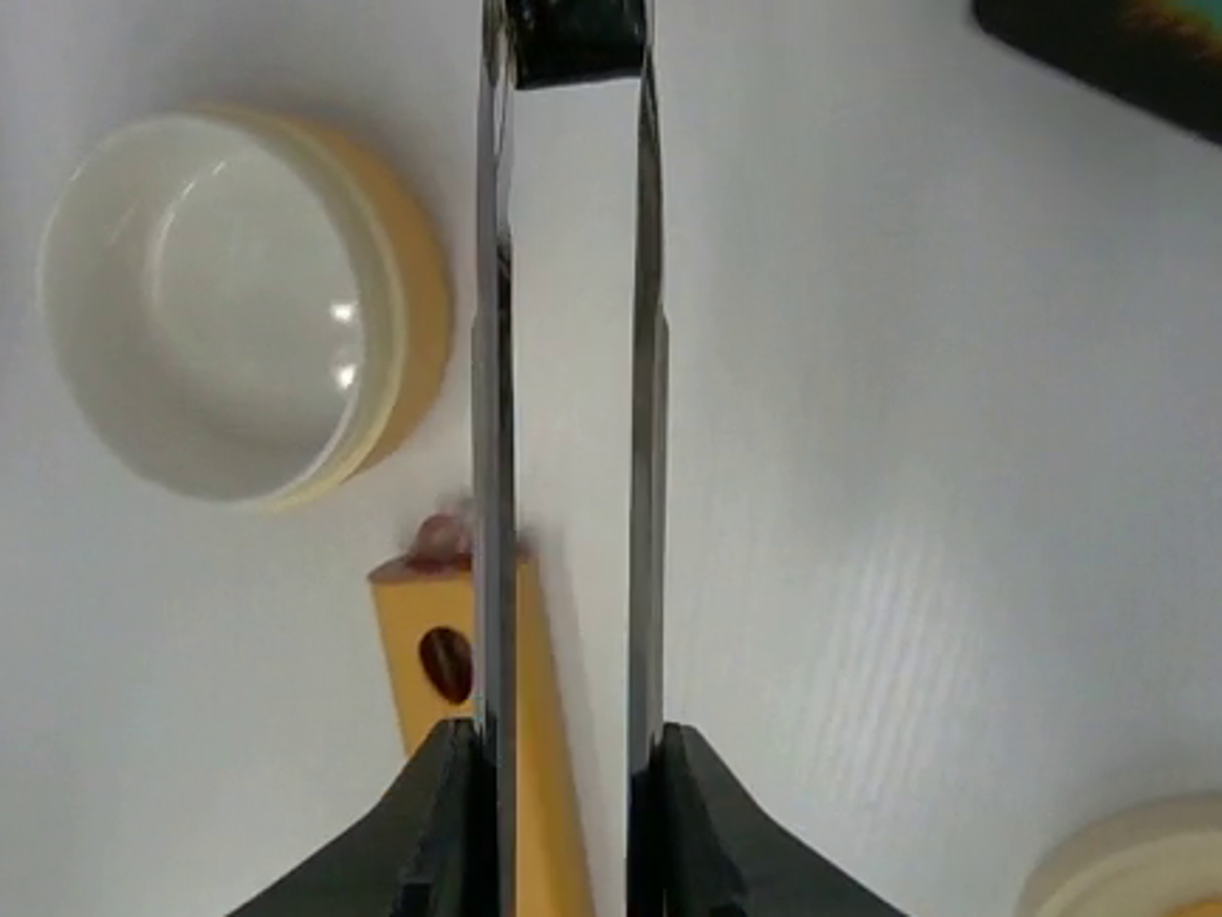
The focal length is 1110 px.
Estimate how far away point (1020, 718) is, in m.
0.331
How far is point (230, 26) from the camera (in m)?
0.338
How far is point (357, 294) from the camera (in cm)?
29.5
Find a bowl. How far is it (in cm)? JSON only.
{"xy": [244, 277], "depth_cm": 36.2}
